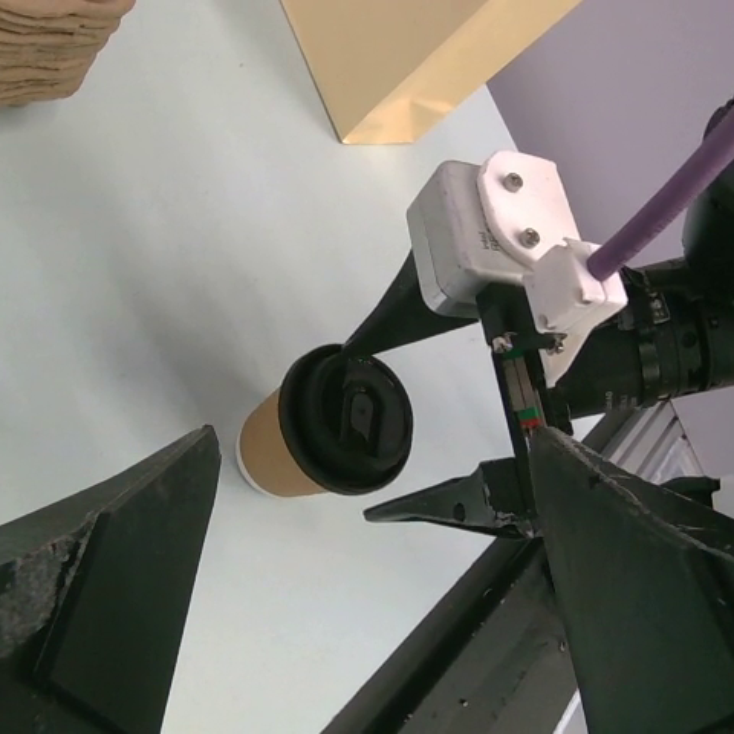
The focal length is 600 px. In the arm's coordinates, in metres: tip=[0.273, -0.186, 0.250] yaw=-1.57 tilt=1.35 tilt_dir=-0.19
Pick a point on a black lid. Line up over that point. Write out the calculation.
Black lid: pixel (344, 405)
Where the gripper would land: (96, 541)
Gap right in the picture ≈ 0.092 m
Gap up in the picture ≈ 0.070 m
Picture right, in the arm's axes = (cos(yaw), sin(yaw)) = (cos(-1.57), sin(-1.57)) = (0.001, -1.000)
Picture up, in the arm's axes = (-sin(yaw), cos(yaw)) = (1.000, 0.001)
Move = gap right × picture right + gap up × picture up = 0.092 × (0.001, -1.000) + 0.070 × (1.000, 0.001) = (0.070, -0.092) m
New position = tip + move = (0.273, -0.186) + (0.070, -0.092) = (0.343, -0.278) m
Length of the move = √(0.070² + (-0.092)²) = 0.116 m
Lined up before moving (within 0.02 m)? 0.116 ≥ 0.02, so no
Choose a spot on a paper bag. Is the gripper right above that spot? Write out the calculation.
Paper bag: pixel (395, 64)
Where the gripper would land: (96, 541)
Gap right in the picture ≈ 0.143 m
Gap up in the picture ≈ 0.378 m
Picture right, in the arm's axes = (cos(yaw), sin(yaw)) = (cos(-1.57), sin(-1.57)) = (0.001, -1.000)
Picture up, in the arm's axes = (-sin(yaw), cos(yaw)) = (1.000, 0.001)
Move = gap right × picture right + gap up × picture up = 0.143 × (0.001, -1.000) + 0.378 × (1.000, 0.001) = (0.378, -0.143) m
New position = tip + move = (0.273, -0.186) + (0.378, -0.143) = (0.651, -0.329) m
Length of the move = √(0.378² + (-0.143)²) = 0.404 m
Lined up (within 0.02 m)? 0.404 ≥ 0.02, so no
